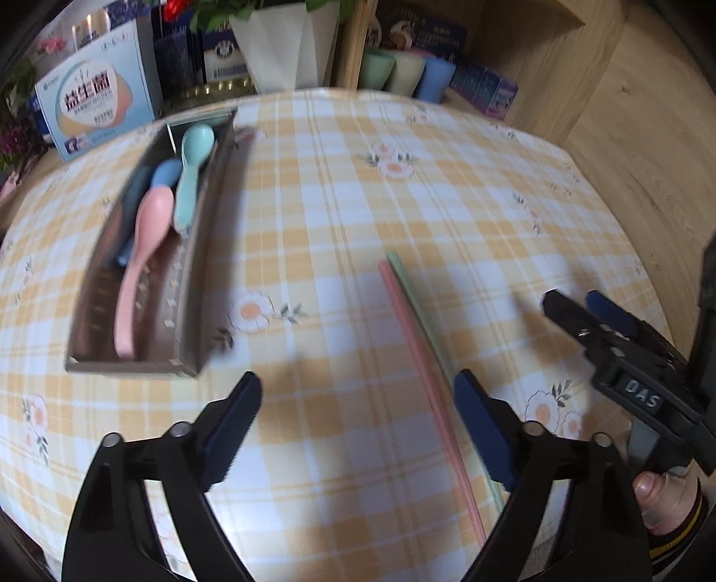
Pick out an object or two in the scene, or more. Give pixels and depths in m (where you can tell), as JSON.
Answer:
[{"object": "mint spoon", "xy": [193, 166], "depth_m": 0.203}, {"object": "blue-white box", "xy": [99, 108]}, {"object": "green chopstick", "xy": [414, 296], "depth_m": 0.197}, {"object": "blue spoon", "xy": [164, 175], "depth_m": 0.202}, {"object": "pink spoon", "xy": [143, 251], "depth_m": 0.163}, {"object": "pink chopstick", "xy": [421, 358], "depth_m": 0.174}]

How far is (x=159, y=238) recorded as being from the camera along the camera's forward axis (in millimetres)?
172

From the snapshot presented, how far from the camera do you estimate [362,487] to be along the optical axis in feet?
0.433

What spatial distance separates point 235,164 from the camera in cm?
24.4

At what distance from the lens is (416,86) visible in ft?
1.381

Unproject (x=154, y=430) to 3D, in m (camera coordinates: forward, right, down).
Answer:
(0.124, -0.128, 0.084)

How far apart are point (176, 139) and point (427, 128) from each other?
342mm

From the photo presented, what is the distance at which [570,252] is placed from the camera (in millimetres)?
261

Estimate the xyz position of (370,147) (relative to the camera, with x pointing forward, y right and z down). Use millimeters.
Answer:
(287, 17, -175)

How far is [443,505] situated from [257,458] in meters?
0.117

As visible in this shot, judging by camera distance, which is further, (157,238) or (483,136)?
(483,136)

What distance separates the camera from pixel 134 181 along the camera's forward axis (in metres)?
0.174

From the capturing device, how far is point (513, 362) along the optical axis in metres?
0.183

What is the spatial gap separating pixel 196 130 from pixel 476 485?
41.3 cm

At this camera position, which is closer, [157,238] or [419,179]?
[157,238]

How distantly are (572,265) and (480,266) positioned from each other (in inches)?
5.78

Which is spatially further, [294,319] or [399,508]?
[294,319]

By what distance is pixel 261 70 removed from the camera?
295 millimetres
